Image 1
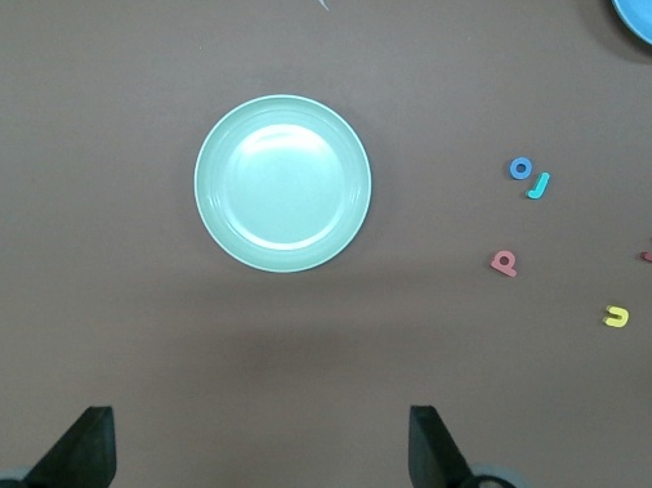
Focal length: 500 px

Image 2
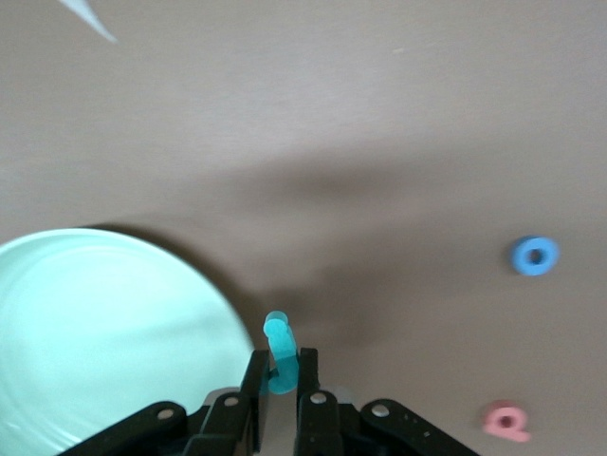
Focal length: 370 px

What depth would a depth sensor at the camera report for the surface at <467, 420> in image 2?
26.4 centimetres.

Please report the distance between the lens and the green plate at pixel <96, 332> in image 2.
24.4 centimetres.

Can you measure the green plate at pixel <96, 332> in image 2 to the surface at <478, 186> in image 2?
26.5 centimetres.

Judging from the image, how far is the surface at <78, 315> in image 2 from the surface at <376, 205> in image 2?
20.8 centimetres.

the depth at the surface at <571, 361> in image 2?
25.2 centimetres.

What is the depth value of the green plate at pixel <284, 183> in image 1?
57.2 centimetres.

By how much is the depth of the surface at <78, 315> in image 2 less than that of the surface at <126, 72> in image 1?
31.0 centimetres.

